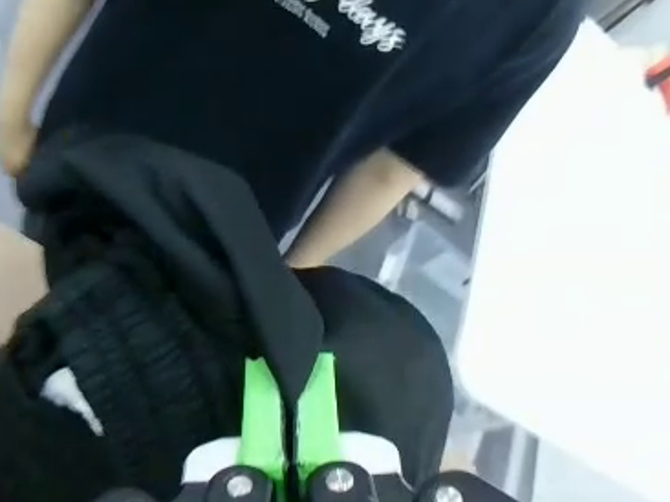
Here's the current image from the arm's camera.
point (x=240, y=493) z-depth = 9.8 cm
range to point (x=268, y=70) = 55.3 cm
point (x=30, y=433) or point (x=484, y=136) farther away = Point (x=484, y=136)
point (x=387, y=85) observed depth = 54.9 cm
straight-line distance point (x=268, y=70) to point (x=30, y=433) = 37.4 cm
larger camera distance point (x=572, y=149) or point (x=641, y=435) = Point (x=572, y=149)
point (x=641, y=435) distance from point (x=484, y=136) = 81.0 cm
